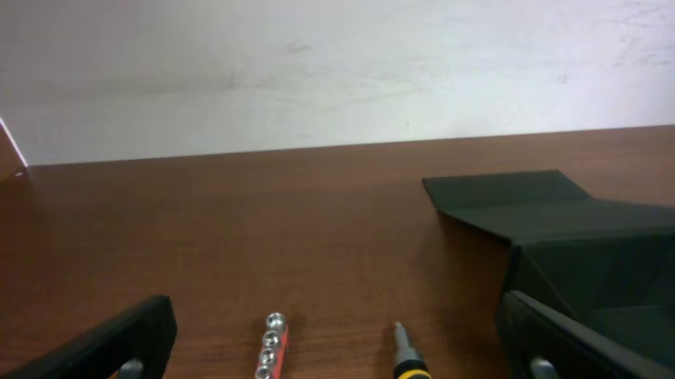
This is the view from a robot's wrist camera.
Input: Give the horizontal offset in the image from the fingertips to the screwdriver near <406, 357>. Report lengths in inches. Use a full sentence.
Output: The left/right gap between the gripper fingers and the screwdriver near <406, 357> measures 1.9 in to the right.
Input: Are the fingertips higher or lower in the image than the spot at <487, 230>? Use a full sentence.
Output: The fingertips are lower in the image.
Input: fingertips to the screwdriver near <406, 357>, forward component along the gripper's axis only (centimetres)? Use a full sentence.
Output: The remaining forward travel before the fingers are even with the screwdriver near <406, 357> is 9.4 cm.
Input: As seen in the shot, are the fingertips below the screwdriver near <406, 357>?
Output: No.
